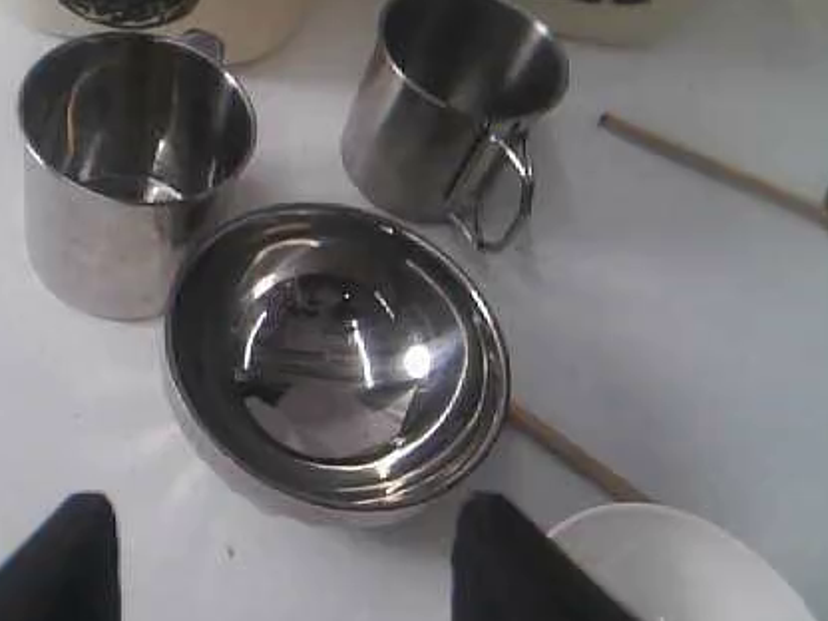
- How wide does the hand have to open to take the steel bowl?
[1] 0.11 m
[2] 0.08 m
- 1
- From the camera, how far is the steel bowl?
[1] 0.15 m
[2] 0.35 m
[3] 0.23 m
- 2
